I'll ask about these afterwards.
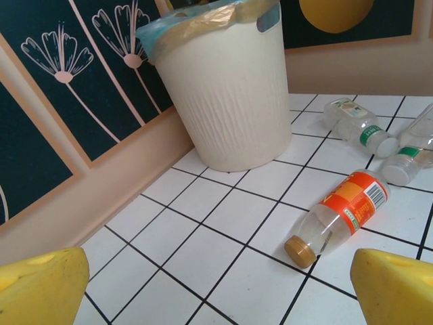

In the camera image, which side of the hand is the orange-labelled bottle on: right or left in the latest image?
right
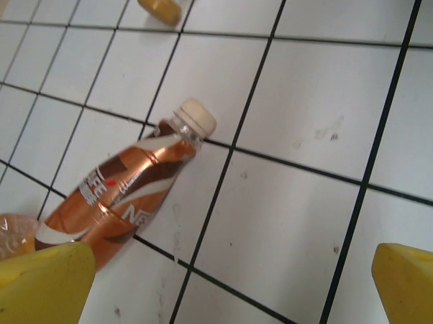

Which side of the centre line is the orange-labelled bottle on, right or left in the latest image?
left
